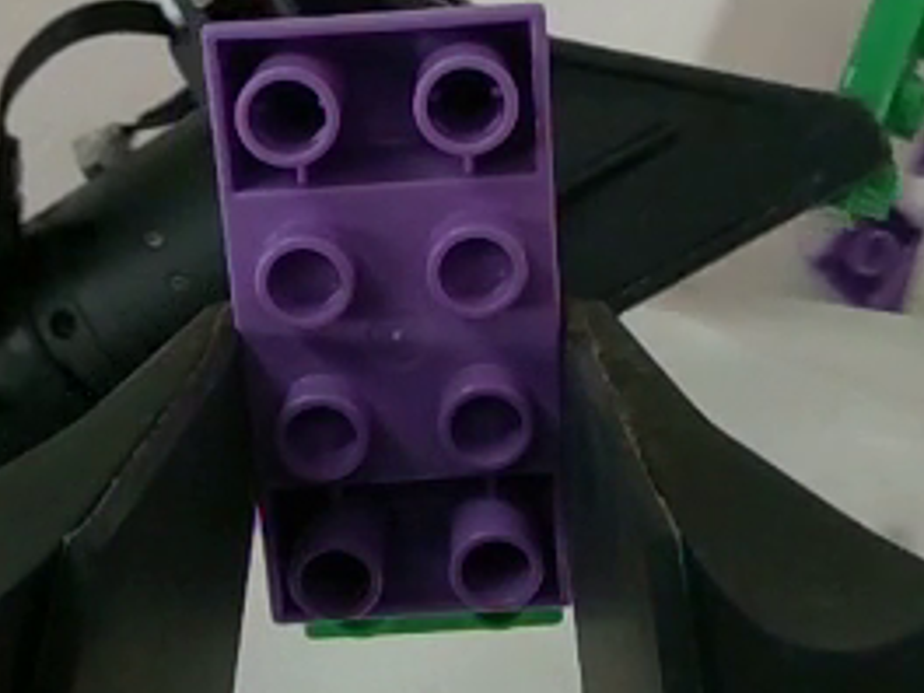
Would cropping away the right half of the photo leave the purple brick @ (869,257) in it? -> no
Would pulling the purple brick @ (869,257) toward the purple lego @ (379,141) mean dragging it to the right in the image? -> no
If a flash went off at the camera, which object would its light reach last, the purple brick @ (869,257) or the purple lego @ (379,141)? -> the purple brick
